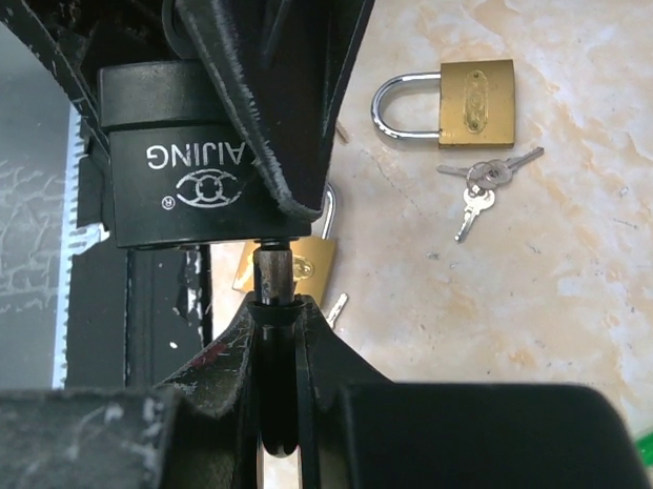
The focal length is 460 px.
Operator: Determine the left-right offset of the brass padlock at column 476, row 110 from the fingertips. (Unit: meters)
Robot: 0.129 to the right
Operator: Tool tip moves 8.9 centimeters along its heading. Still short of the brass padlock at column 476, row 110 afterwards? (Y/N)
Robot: Y
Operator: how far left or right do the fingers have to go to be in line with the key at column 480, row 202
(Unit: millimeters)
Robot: 130 to the right
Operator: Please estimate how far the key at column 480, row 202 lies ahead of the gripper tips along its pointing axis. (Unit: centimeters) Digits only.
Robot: 14.1
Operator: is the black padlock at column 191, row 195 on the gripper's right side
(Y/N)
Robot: N
